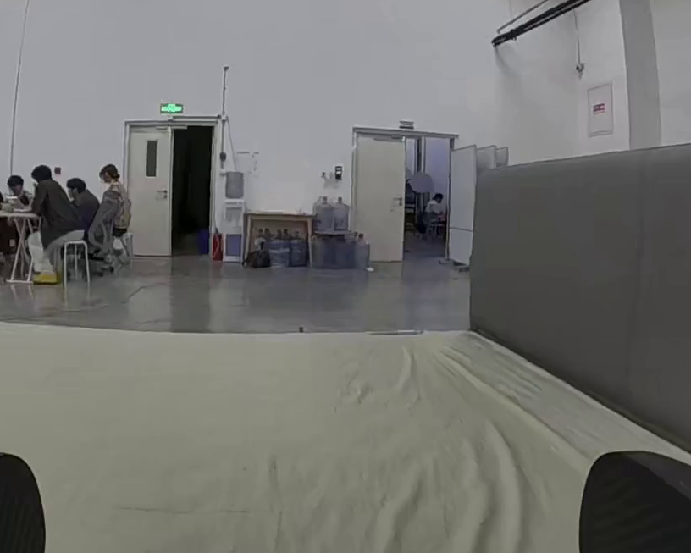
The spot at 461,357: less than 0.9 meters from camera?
No
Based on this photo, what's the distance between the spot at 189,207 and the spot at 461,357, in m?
6.95 meters
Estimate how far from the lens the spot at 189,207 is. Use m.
7.43 meters
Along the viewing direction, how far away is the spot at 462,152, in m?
7.16 meters
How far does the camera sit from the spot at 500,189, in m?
1.29 meters
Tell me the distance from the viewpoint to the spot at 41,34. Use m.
6.05 meters
